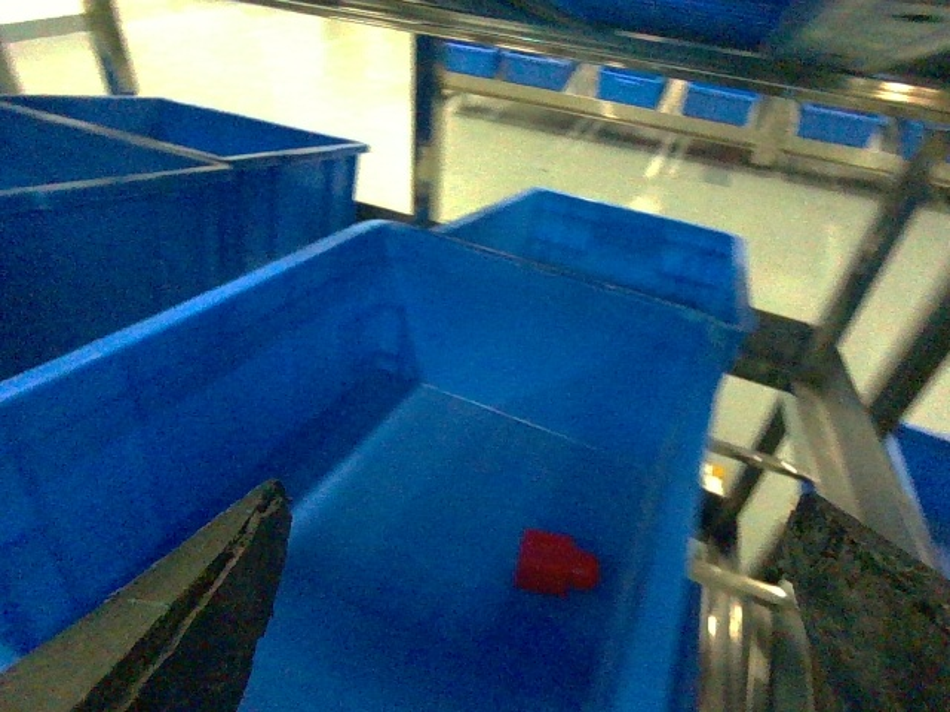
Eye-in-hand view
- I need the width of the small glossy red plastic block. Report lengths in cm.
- 4.1 centimeters
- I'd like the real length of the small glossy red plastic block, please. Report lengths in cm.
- 5.9 centimeters
